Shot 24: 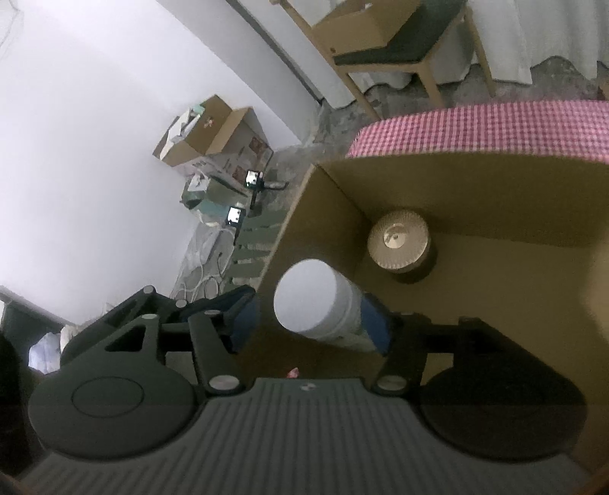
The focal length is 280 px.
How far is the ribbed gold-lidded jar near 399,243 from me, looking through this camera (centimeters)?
roughly 25.1 centimetres
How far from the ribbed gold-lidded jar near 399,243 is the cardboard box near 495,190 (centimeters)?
roughly 9.9 centimetres
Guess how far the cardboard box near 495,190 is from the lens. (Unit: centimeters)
roughly 18.4 centimetres
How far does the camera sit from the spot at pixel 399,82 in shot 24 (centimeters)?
roughly 117.1 centimetres
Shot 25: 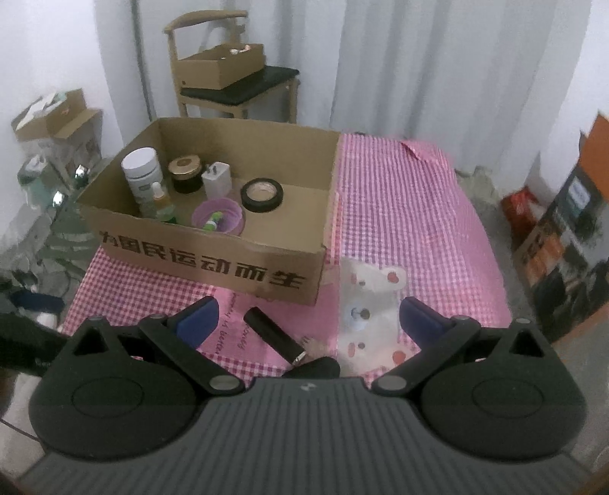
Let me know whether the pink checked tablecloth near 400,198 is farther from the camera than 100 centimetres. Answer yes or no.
no
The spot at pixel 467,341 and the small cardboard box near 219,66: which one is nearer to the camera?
the spot at pixel 467,341
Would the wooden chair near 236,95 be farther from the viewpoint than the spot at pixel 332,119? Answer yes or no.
no
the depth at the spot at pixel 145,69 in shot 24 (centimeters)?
roughly 113.4 centimetres
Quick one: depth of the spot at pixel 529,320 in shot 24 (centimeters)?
roughly 18.5 centimetres
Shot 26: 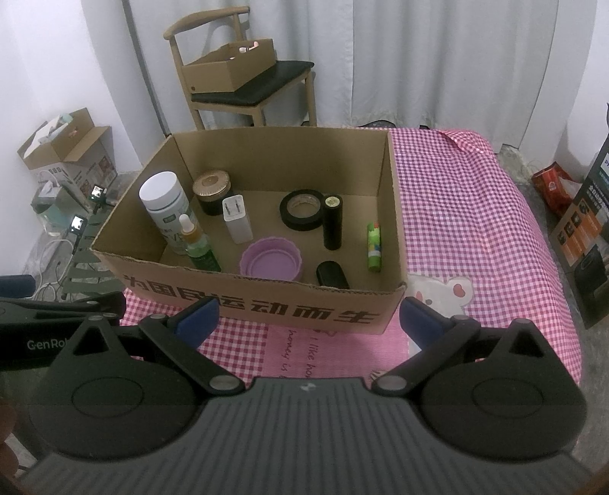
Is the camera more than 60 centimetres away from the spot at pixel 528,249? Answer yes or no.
no
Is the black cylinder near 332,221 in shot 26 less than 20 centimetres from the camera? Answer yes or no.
no
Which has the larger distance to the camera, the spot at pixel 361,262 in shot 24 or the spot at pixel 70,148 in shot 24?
the spot at pixel 70,148 in shot 24
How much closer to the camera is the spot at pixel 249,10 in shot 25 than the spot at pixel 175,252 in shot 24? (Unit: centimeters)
57.3 centimetres
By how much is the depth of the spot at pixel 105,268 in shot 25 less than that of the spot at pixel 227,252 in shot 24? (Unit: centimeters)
104.0 centimetres
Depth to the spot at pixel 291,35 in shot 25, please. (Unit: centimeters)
roughly 112.6 centimetres
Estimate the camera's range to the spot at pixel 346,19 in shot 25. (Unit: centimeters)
roughly 102.4 centimetres
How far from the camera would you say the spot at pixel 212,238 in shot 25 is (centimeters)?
roughly 26.3 centimetres
